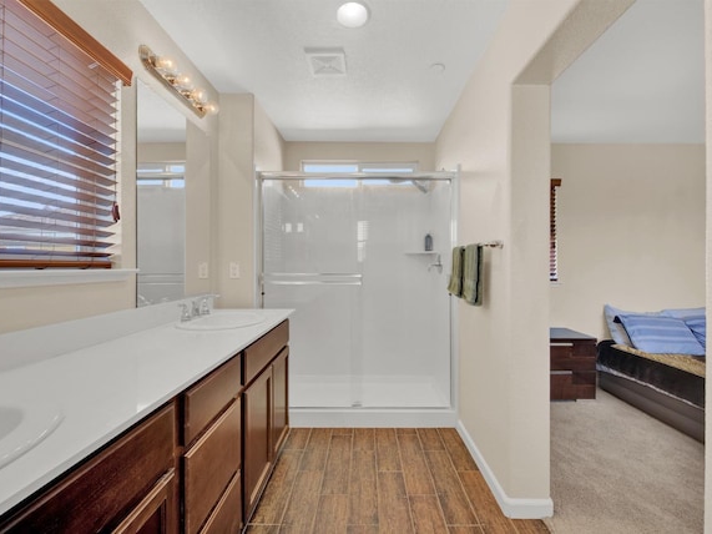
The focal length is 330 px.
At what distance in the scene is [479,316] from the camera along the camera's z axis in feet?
6.98

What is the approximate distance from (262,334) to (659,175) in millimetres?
4315

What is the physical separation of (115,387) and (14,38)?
113 centimetres

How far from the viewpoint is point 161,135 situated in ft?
6.11

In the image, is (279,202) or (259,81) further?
(279,202)

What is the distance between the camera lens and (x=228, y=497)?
4.24ft

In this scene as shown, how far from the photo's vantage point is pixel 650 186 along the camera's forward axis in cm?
348

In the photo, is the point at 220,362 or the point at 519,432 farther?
the point at 519,432

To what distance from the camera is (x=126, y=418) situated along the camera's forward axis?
2.40 feet

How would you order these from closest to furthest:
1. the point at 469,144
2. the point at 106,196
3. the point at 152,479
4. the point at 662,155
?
the point at 152,479
the point at 106,196
the point at 469,144
the point at 662,155

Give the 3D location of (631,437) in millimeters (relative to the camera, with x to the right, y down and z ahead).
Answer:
(2002, 1235, 2370)

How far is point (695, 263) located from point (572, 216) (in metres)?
1.40

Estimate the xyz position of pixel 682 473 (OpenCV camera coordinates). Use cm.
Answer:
(196, 123, 195)

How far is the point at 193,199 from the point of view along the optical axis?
219cm

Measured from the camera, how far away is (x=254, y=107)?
2572 mm

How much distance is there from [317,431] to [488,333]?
4.89 ft

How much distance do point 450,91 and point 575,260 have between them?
2.26 m

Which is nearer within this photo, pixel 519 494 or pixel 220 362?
pixel 220 362

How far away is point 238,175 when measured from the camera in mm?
2537

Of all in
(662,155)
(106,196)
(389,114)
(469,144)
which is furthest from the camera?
(662,155)

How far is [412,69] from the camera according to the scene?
86.4 inches

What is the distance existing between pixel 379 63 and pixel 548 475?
2519 millimetres

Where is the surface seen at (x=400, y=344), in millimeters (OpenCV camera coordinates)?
(424, 727, 3112)
